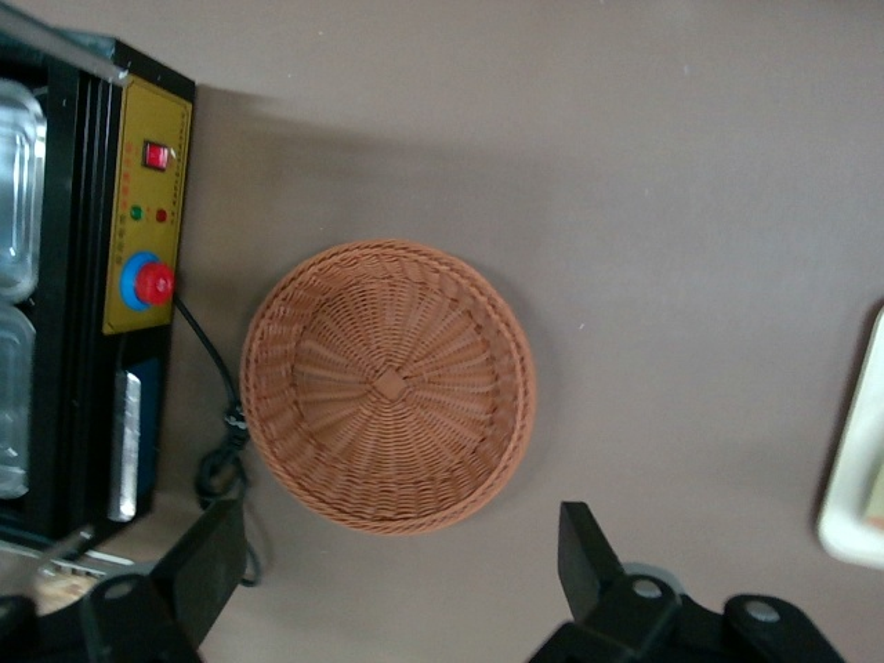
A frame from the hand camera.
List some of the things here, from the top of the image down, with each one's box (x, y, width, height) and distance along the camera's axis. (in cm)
- round wicker basket: [240, 240, 296, 295]; 55.7 cm
- clear plastic container: [0, 302, 35, 198]; 49.8 cm
- white tray: [818, 309, 66, 260]; 52.2 cm

